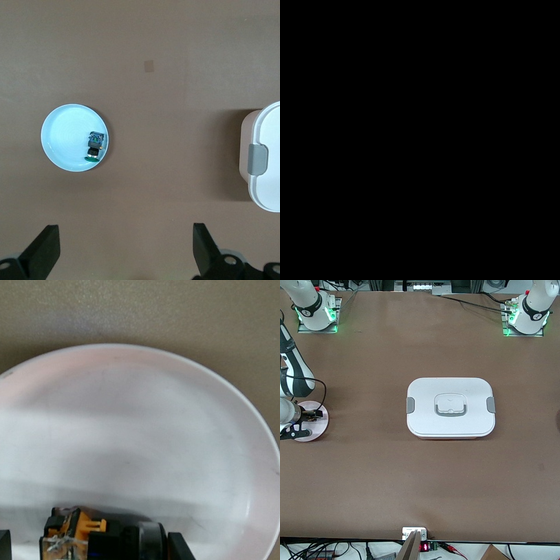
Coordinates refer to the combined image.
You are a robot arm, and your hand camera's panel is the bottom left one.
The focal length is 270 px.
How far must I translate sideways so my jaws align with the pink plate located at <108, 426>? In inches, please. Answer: 0.4 inches to the right
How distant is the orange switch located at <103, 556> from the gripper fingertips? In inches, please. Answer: 1.2 inches
